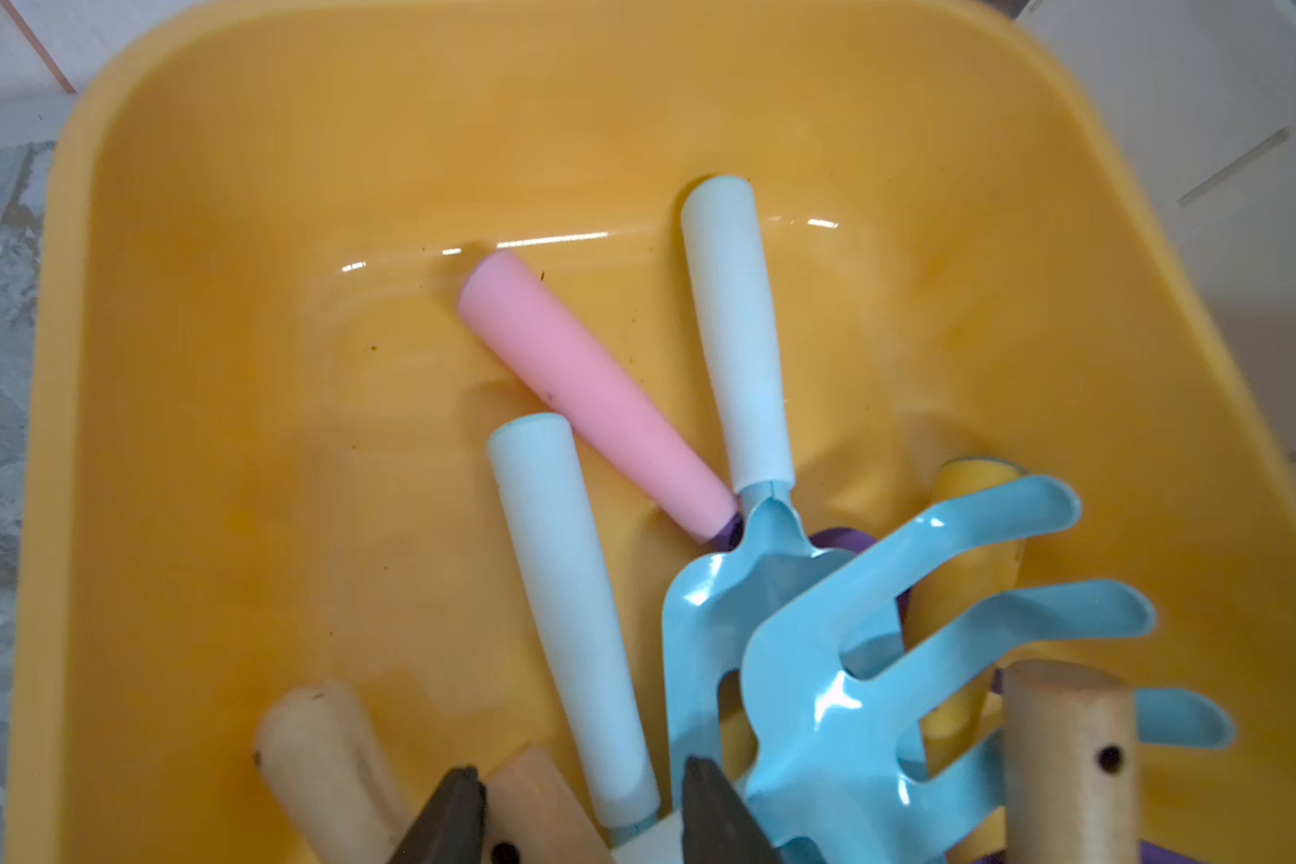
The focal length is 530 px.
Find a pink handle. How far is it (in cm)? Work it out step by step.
Pixel: (513, 313)
Edge pixels: (473, 272), (729, 527)
Span in pixels = √((729 − 473)² + (527 − 272)²) = 361 px
True span ≈ 9.3 cm
Distance from the camera = focal length × true span ÷ span in pixels = 530 × 9.3 ÷ 361 = 13.7 cm
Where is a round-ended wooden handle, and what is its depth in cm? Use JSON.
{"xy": [1070, 711], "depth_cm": 11.0}
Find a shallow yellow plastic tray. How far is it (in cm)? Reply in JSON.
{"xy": [266, 540], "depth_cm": 13.5}
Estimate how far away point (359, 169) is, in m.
0.138
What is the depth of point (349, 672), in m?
0.137
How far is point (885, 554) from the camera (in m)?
0.131
